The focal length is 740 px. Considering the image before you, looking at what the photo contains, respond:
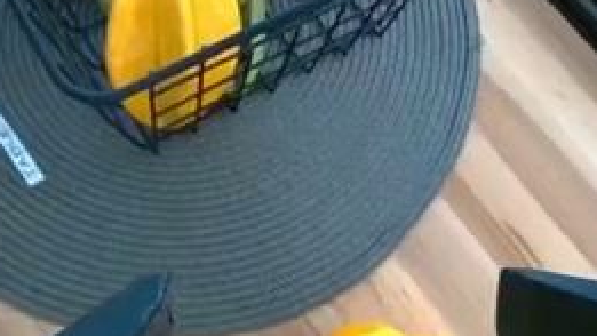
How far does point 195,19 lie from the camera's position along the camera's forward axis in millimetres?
376

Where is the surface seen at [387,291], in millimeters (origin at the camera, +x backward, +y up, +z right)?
(-407, -68, 48)

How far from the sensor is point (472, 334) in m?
0.40

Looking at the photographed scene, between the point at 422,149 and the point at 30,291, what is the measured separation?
9.17 inches

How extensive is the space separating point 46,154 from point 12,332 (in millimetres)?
100

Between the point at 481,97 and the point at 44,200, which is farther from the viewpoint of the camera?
the point at 481,97

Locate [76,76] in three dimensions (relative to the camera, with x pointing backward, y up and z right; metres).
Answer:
(-0.432, 0.054, -0.131)

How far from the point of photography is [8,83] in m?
0.43

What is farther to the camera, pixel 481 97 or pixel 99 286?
pixel 481 97

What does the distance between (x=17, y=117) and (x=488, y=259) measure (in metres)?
0.28

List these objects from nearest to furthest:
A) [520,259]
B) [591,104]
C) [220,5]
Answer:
[220,5]
[520,259]
[591,104]

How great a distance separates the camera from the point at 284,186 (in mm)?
421

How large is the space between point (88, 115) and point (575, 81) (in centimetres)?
29.8

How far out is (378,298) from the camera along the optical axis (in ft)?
1.33

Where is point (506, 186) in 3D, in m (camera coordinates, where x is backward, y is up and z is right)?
(-0.437, -0.011, 0.121)

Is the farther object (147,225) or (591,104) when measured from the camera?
(591,104)

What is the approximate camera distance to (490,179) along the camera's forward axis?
437mm

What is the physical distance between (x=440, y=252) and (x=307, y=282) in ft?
0.25

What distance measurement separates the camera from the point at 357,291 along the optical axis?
405mm

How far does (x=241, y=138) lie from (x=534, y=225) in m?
0.18

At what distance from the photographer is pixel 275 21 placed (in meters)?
0.32

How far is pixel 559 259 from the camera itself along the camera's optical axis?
424 millimetres

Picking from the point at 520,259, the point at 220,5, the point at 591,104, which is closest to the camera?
the point at 220,5
